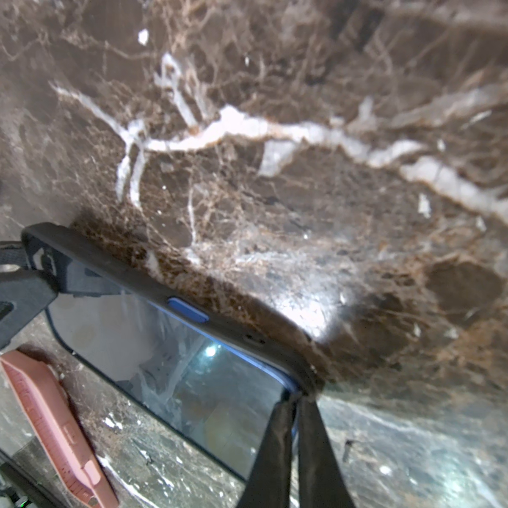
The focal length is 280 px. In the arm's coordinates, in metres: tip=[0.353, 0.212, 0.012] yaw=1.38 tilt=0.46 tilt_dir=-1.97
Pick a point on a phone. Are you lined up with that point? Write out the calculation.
Phone: at (205, 373)
Going straight down, the gripper lands at: (306, 389)
Gap right in the picture: about -0.044 m
Gap up in the picture: about -0.005 m (measured parallel to the ground, though from here the point appears above the landing spot)
Picture right, in the arm's axes = (cos(yaw), sin(yaw)) = (cos(1.38), sin(1.38)) = (0.190, 0.982)
Picture up, in the arm's axes = (-sin(yaw), cos(yaw)) = (-0.982, 0.190)
Move = gap right * picture right + gap up * picture up = -0.044 * (0.190, 0.982) + (-0.005) * (-0.982, 0.190) = (-0.003, -0.044) m
Goal = tip + move = (0.353, 0.212) + (-0.003, -0.044) = (0.350, 0.168) m
Distance to move = sqrt((-0.003)^2 + (-0.044)^2) = 0.044 m
Lined up (within 0.02 m)? 0.044 >= 0.02, so no
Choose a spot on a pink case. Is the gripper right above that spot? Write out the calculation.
Pink case: at (38, 390)
Going straight down, the gripper lands at: (306, 389)
Gap right in the picture: about -0.199 m
Gap up in the picture: about -0.076 m
Picture right, in the arm's axes = (cos(yaw), sin(yaw)) = (cos(1.38), sin(1.38)) = (0.190, 0.982)
Picture up, in the arm's axes = (-sin(yaw), cos(yaw)) = (-0.982, 0.190)
Move = gap right * picture right + gap up * picture up = -0.199 * (0.190, 0.982) + (-0.076) * (-0.982, 0.190) = (0.037, -0.210) m
Goal = tip + move = (0.353, 0.212) + (0.037, -0.210) = (0.390, 0.002) m
Distance to move = sqrt(0.037^2 + (-0.210)^2) = 0.213 m
Lined up (within 0.02 m)? 0.213 >= 0.02, so no
